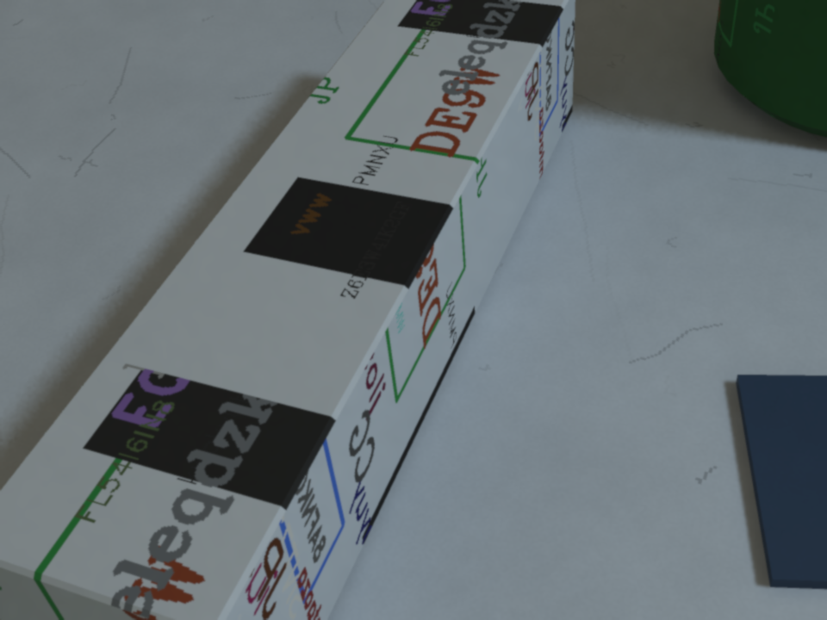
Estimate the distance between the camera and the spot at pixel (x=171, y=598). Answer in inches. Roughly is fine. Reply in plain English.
6 inches or so.

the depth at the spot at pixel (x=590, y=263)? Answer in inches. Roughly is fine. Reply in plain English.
The camera is 10 inches from the spot at pixel (x=590, y=263).

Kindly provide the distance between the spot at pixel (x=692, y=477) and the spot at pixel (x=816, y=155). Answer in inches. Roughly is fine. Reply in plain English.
roughly 4 inches

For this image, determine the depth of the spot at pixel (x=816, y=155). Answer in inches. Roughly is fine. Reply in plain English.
About 11 inches.

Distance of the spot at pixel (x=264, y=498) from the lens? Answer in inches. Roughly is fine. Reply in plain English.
Estimated at 6 inches.

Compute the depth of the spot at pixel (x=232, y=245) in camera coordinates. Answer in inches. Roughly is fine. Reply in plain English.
Roughly 8 inches from the viewpoint.

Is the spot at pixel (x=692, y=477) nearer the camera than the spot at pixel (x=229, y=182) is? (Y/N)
Y

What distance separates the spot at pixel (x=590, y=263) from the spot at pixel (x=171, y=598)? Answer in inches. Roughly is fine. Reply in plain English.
My estimate is 5 inches.

